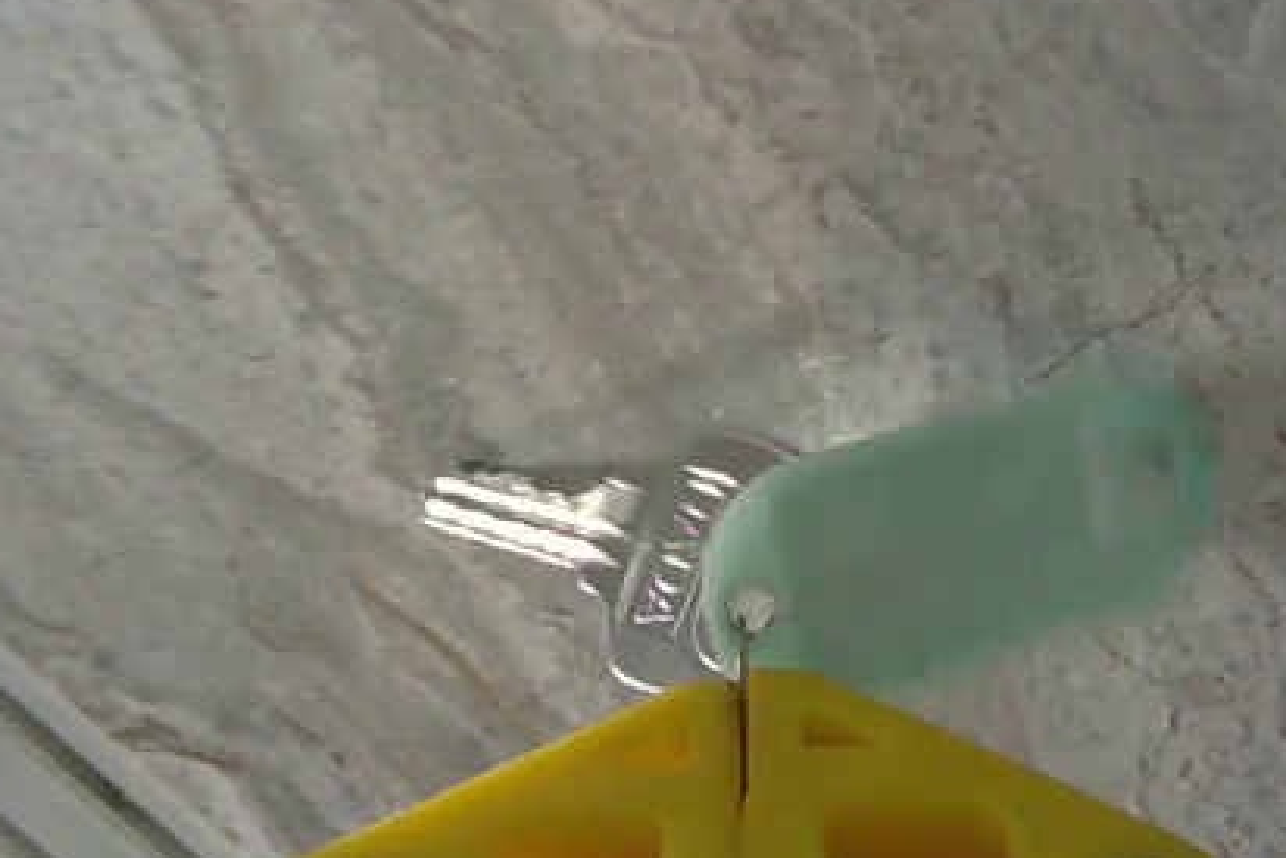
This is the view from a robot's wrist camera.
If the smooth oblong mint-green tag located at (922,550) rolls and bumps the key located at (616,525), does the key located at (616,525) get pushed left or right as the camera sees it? left
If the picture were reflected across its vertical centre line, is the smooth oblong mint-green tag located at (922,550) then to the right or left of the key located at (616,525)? left
